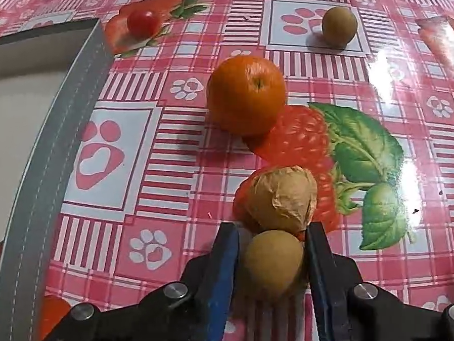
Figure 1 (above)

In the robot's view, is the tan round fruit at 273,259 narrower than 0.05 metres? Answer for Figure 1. Yes.
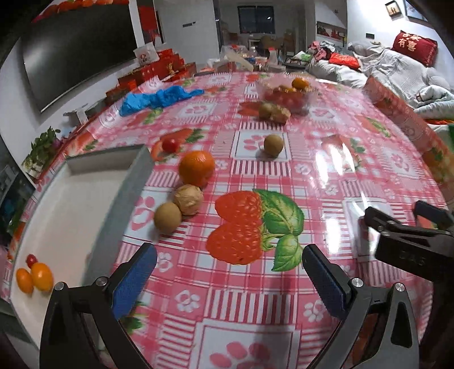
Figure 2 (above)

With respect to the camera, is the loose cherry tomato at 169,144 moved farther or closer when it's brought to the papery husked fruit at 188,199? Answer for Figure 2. Closer.
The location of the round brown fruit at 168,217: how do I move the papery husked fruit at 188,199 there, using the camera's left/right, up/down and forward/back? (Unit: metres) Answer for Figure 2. Left 0.016 metres / down 0.015 metres / back 0.010 metres.
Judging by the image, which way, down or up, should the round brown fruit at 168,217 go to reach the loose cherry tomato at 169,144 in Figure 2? Up.
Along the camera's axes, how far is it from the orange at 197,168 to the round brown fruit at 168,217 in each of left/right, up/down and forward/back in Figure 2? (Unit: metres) Left 0.021 metres / down 0.044 metres / back 0.021 metres.
